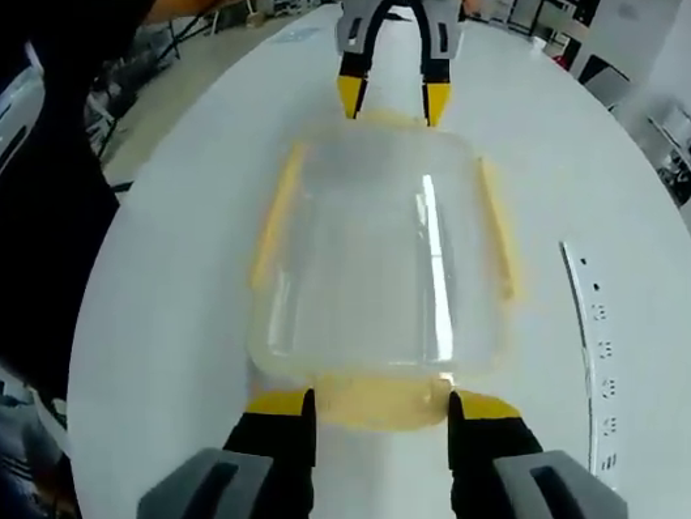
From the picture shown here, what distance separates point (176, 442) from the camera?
161mm

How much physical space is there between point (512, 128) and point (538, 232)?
0.227m

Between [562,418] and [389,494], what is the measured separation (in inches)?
6.50

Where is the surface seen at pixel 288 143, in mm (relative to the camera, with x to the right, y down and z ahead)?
(-77, -149, 327)

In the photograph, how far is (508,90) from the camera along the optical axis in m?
0.455

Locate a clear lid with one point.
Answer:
(379, 249)

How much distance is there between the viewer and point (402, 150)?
12.43 inches

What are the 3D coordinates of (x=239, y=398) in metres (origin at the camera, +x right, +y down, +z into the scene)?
(-0.085, 0.105, 0.184)

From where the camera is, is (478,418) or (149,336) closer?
(478,418)

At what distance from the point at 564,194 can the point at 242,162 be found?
0.435 m

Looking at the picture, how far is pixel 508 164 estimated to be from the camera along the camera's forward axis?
31.3cm

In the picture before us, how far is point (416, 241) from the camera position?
250 mm

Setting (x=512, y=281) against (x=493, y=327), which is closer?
(x=493, y=327)

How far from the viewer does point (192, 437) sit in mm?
165

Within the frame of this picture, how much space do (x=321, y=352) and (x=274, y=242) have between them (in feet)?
0.362

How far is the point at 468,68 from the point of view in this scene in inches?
19.78

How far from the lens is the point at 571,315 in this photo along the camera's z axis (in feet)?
0.673

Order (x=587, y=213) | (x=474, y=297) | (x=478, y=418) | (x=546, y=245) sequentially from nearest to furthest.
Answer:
(x=478, y=418) < (x=474, y=297) < (x=546, y=245) < (x=587, y=213)
